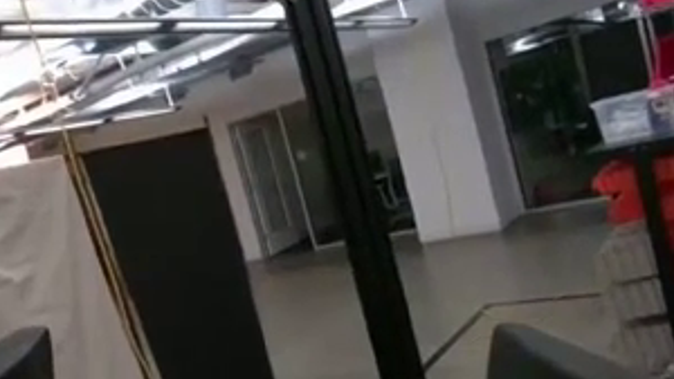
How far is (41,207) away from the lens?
8.176 ft

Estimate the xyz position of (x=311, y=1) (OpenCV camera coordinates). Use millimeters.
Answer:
(-29, -187, 737)

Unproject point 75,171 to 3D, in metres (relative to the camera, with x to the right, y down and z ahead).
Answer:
(-1.020, -0.074, 2.694)

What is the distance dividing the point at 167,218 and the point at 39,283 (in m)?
0.815

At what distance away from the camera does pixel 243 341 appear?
11.055 feet

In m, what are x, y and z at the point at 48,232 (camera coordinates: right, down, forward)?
(-1.049, 0.152, 2.486)

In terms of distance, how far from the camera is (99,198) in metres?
2.774

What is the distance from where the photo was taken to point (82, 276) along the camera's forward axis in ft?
8.479

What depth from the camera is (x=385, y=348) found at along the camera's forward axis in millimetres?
761

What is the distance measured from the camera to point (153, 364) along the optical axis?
2795 mm

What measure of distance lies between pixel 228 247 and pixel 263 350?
0.538m

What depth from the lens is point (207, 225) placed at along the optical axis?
3.362 meters

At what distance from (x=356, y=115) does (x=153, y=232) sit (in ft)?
7.907

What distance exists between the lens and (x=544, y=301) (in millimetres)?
5001

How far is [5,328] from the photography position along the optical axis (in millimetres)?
2225
